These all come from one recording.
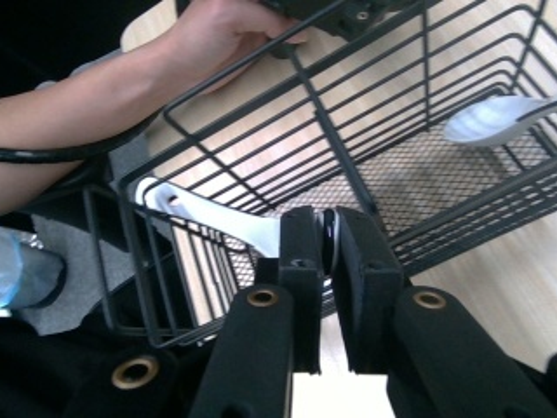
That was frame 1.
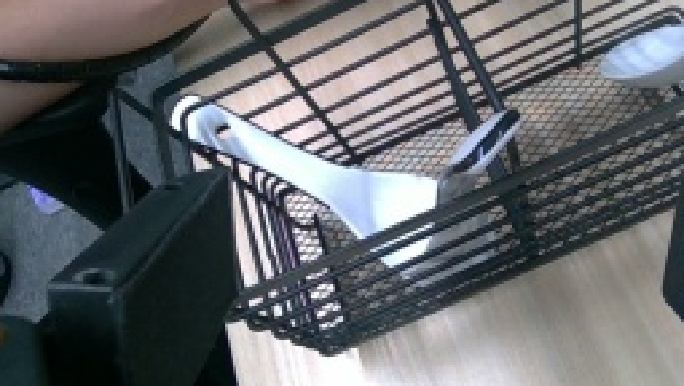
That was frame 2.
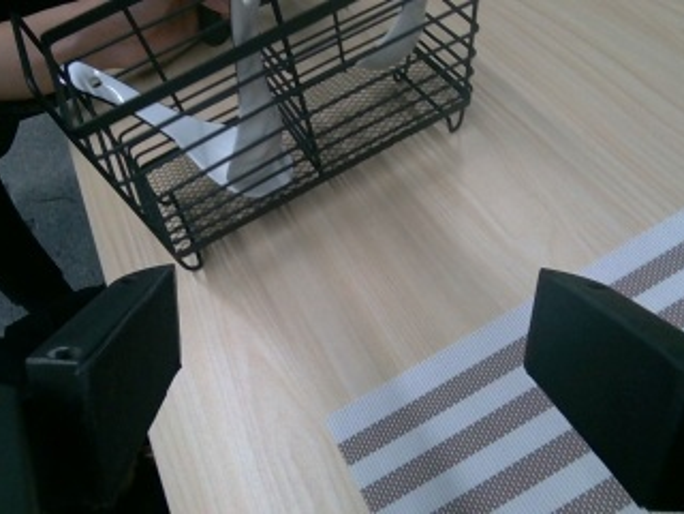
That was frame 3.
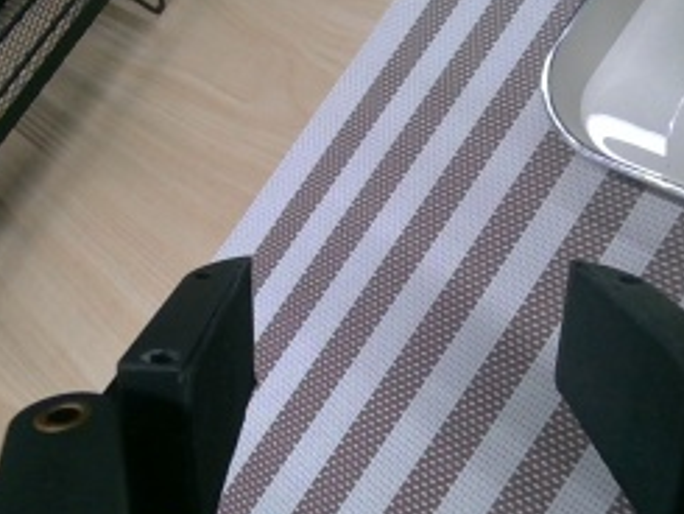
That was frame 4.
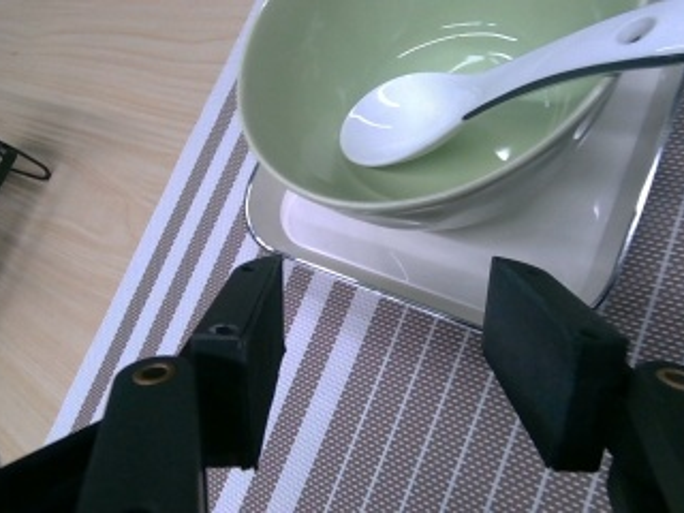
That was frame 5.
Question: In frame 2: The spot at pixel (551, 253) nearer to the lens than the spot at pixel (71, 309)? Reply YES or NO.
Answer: NO

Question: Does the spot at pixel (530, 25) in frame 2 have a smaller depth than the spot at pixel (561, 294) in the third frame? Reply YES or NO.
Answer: NO

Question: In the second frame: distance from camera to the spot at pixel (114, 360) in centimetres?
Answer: 6.7 cm

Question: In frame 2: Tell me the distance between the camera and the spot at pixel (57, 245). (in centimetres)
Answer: 127.4 cm

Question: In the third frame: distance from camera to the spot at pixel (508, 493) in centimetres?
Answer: 20.9 cm

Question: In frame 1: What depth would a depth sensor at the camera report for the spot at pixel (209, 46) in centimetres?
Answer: 25.9 cm

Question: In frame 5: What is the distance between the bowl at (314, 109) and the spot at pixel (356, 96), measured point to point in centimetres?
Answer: 2.2 cm

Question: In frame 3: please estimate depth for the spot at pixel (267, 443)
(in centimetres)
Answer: 23.2 cm

